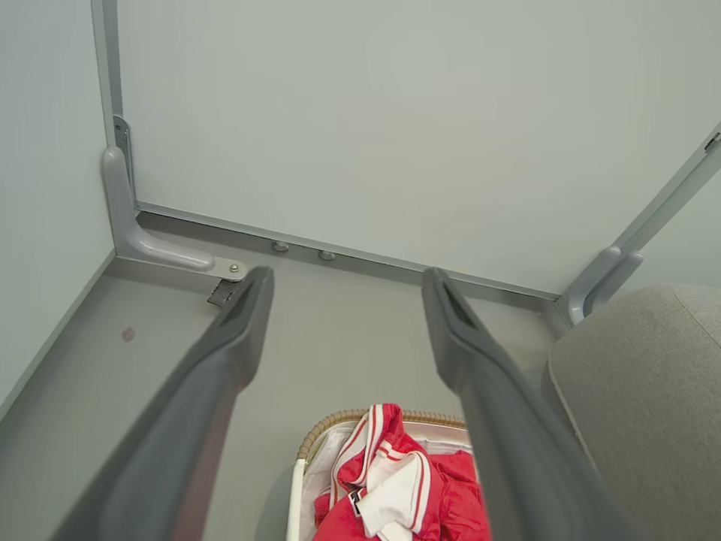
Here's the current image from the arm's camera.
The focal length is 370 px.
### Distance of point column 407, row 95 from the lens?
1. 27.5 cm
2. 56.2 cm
2

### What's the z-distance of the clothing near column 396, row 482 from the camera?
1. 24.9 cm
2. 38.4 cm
2

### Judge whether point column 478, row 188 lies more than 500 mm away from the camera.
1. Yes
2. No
1

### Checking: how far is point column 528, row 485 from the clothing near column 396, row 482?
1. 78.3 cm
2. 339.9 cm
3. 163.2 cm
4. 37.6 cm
4

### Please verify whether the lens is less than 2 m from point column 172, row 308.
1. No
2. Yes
2

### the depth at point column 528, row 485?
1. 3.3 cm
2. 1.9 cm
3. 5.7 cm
3

